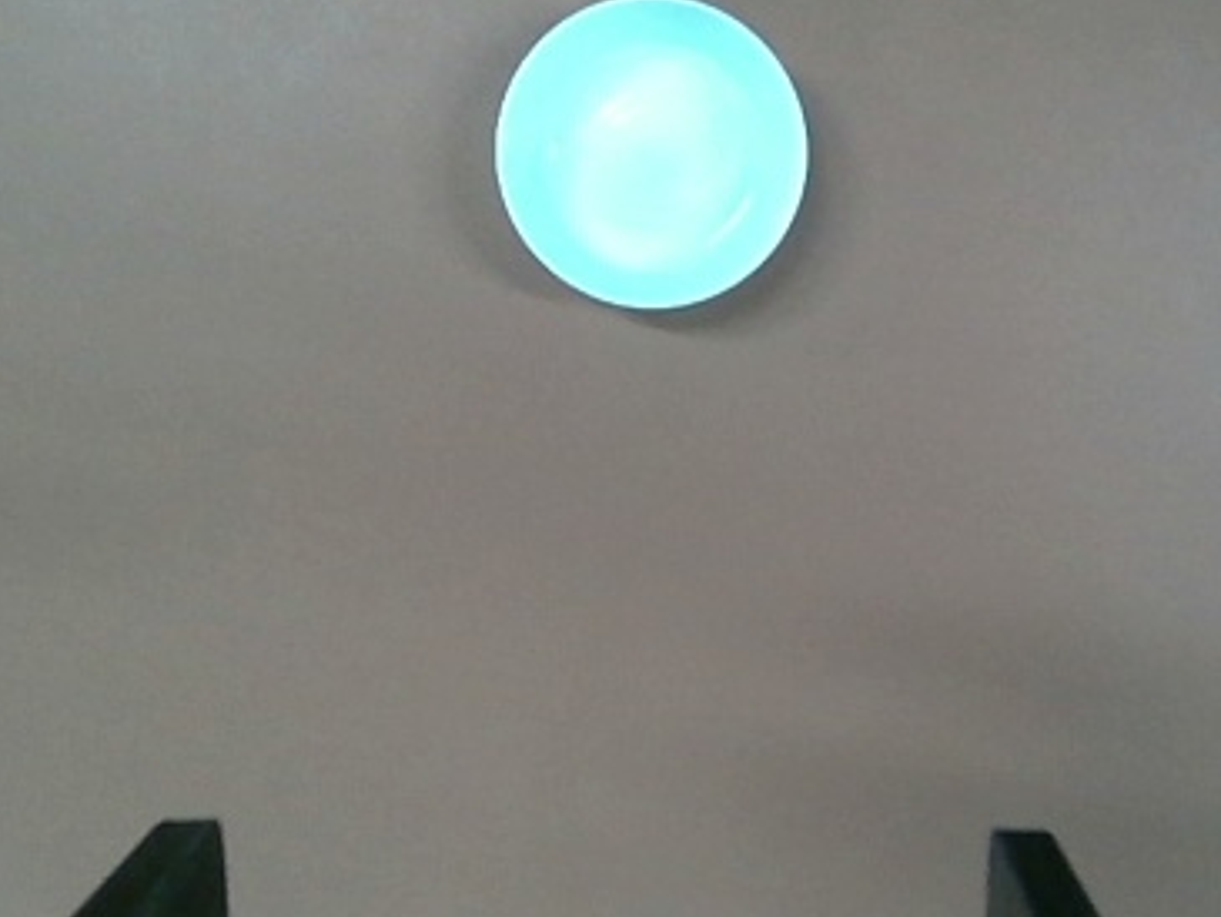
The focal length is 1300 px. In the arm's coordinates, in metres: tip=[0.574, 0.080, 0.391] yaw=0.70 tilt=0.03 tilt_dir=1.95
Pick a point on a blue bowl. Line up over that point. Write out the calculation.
Blue bowl: pixel (653, 145)
Spot straight below the gripper: (661, 448)
Offset right in the picture ≈ -0.002 m
Offset up in the picture ≈ 0.126 m
Picture right, in the arm's axes = (cos(yaw), sin(yaw)) = (cos(0.70), sin(0.70)) = (0.765, 0.644)
Picture up, in the arm's axes = (-sin(yaw), cos(yaw)) = (-0.644, 0.765)
Move = offset right * picture right + offset up * picture up = -0.002 * (0.765, 0.644) + 0.126 * (-0.644, 0.765) = (-0.083, 0.095) m
Target = tip + move = (0.574, 0.080) + (-0.083, 0.095) = (0.491, 0.175) m
Length of the move = sqrt((-0.083)^2 + 0.095^2) = 0.126 m
Already lined up (within 0.02 m)? 0.126 >= 0.02, so no
